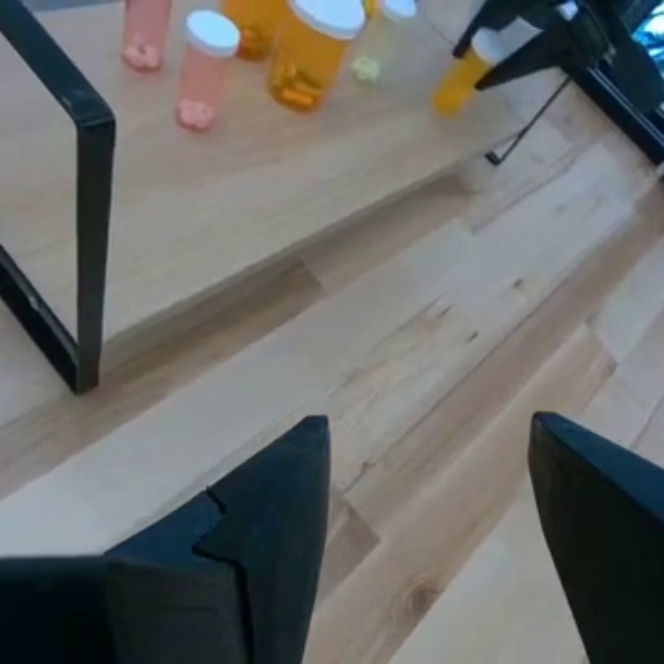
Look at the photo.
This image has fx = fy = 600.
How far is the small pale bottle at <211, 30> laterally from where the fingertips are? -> 3.7 inches left
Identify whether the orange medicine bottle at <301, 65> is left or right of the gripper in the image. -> left
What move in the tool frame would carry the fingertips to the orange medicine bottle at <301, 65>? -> 2.2 inches left; 3.5 inches up; 12.0 inches forward
